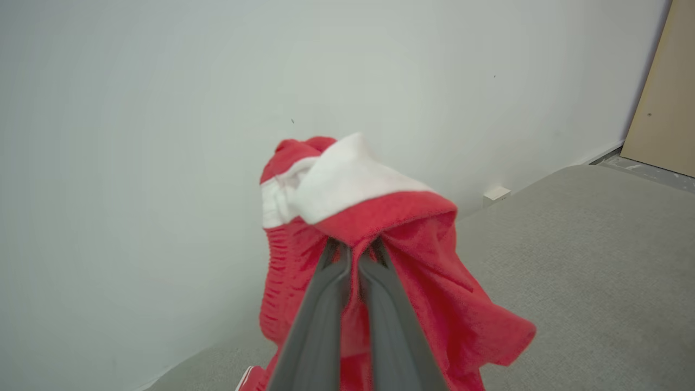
<question>What distance is the surface at [58, 242] from the camera at in cm? Digits only.</question>
<answer>48.8</answer>
<question>Does the surface at [513, 221] lie beyond 90 cm of the camera? True or false?</question>
<answer>False</answer>
<question>please estimate depth for the surface at [288, 23]
I need it in cm. Digits only.</question>
<answer>48.1</answer>
<question>Camera-wise, the surface at [136, 127] or the surface at [524, 70], which is closer?</question>
<answer>surface at [136, 127]</answer>
<question>Let me know whether the surface at [492, 94] is farther from the camera than 50 cm. True or false?</question>
<answer>True</answer>
<question>what is distance of the surface at [438, 66] to the camera
I need it in cm. Digits only.</question>
<answer>61.5</answer>
